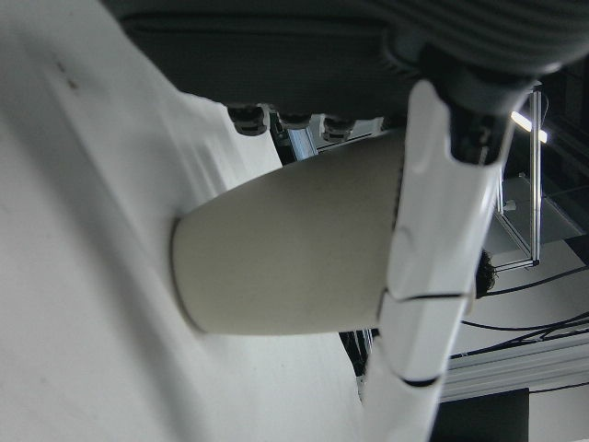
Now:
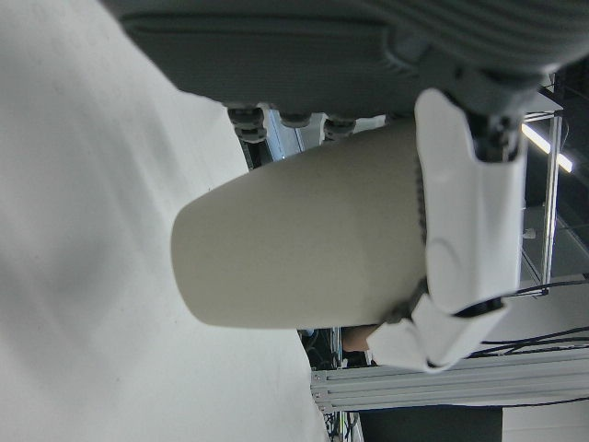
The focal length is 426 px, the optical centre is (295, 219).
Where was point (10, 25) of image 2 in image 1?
[146, 97]
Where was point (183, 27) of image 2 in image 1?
on the gripper
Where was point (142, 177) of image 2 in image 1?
hidden
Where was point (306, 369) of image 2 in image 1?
[352, 375]
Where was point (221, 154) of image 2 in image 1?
hidden
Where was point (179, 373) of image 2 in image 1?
[293, 414]
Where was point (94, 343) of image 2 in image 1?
[247, 409]
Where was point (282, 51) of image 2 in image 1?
on the gripper
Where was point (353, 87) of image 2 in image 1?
on the gripper
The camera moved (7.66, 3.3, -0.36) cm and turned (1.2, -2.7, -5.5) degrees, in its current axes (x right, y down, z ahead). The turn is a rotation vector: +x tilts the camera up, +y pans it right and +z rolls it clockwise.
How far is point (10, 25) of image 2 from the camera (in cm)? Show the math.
Match in image 1: (146, 97)
Lens distortion: small
Corrected for the turn = (146, 97) rotated by (-1.2, 2.7, 5.5) degrees = (181, 96)
Shift in x = 181 − 10 = 171 px
Pixels from centre = 181 − 295 = -114 px
Depth = (focal length × move right − pixels from centre × move ahead) ÷ shift = (426 × 7.66 − (-114) × (-0.36)) ÷ 171 = (3263.16 − 41.04) ÷ 171 = 3222.12 ÷ 171 = 18.8 cm
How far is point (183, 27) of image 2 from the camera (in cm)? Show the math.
Match in image 1: it moves with the camera, so can't triangulate
Depth by eye ≈ 7.6 cm
